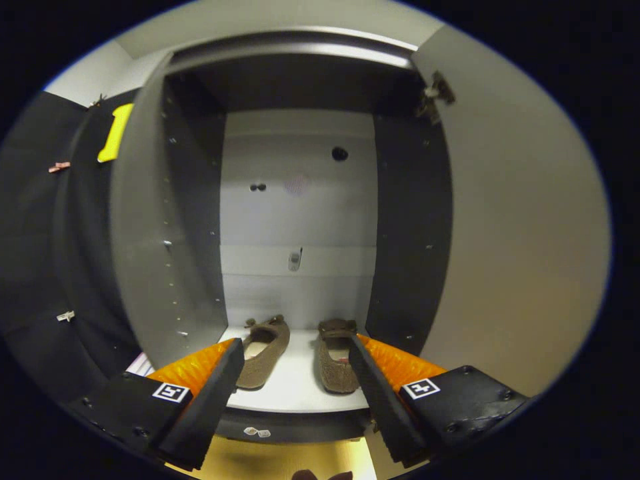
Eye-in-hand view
The estimated depth of the small square black-and-white marker near (x=172, y=393) from the camera is 52 mm.
As far as I can tell, the shoe cabinet near (x=299, y=200) is 449 mm from the camera.
Depth comparison of pixel (x=241, y=189) and pixel (x=351, y=379): the farther is pixel (x=241, y=189).
Comparing how far pixel (x=157, y=137) and the small fitting near (x=295, y=260) are from the camera, the nearer is pixel (x=157, y=137).
